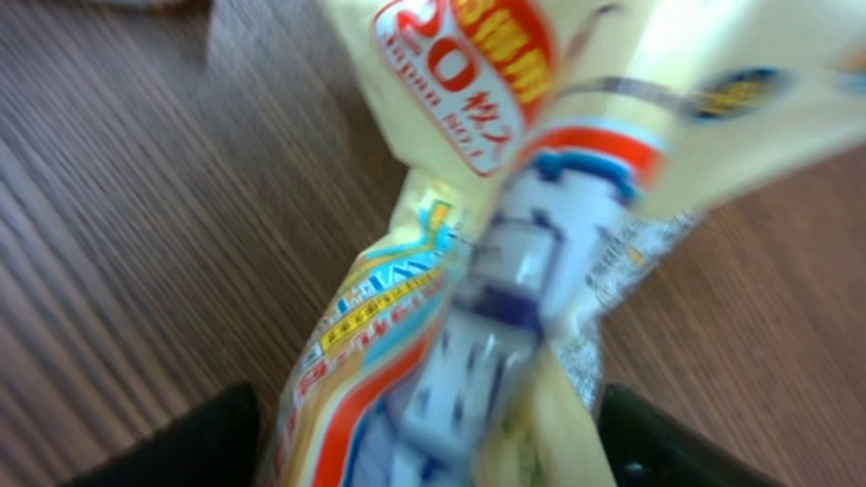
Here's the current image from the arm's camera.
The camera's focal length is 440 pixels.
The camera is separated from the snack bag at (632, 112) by 6 cm.
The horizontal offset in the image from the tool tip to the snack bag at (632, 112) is 3 cm to the right.
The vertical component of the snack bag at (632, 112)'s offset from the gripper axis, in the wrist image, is 6 cm up.
